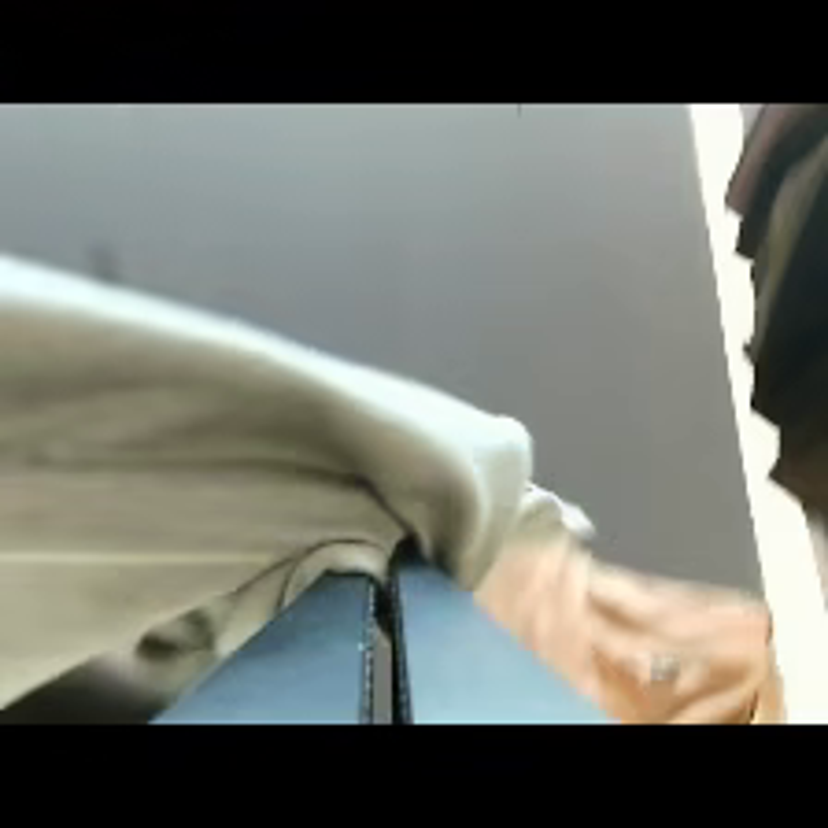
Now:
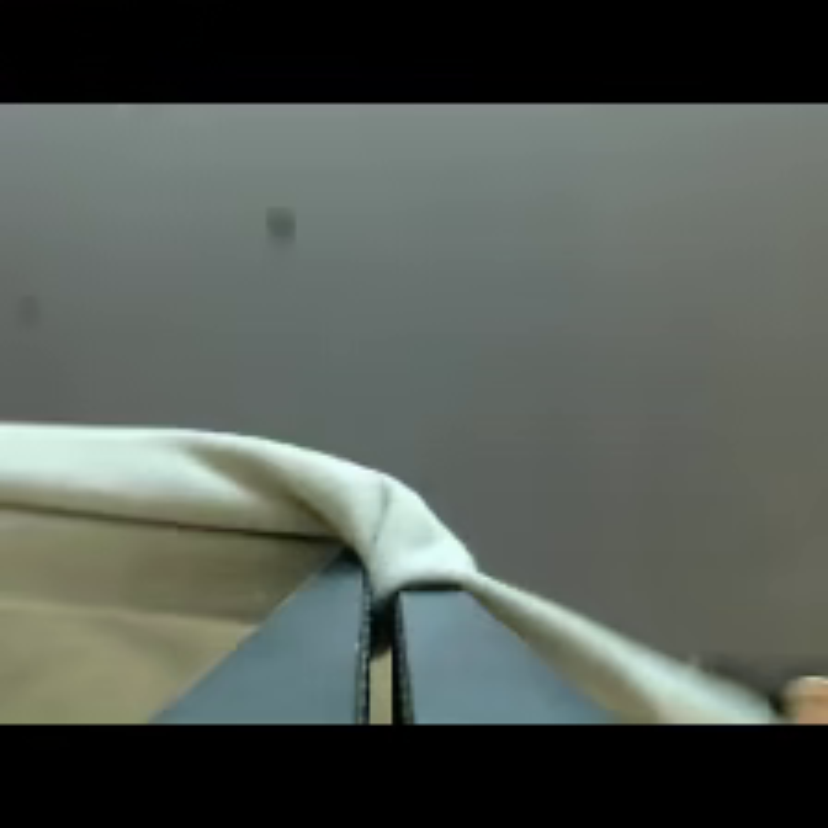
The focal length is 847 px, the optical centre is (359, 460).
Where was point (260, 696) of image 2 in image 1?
on the gripper
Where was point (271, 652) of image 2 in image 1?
on the gripper
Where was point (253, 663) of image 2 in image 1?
on the gripper
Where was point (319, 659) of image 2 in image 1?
on the gripper
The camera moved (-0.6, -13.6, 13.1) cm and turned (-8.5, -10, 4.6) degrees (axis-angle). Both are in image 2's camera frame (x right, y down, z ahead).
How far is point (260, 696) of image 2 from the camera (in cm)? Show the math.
Same point in image 1: it moves with the camera, so can't triangulate
Depth by eye ≈ 10.3 cm
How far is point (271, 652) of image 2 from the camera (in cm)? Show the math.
Same point in image 1: it moves with the camera, so can't triangulate
Depth by eye ≈ 11.5 cm
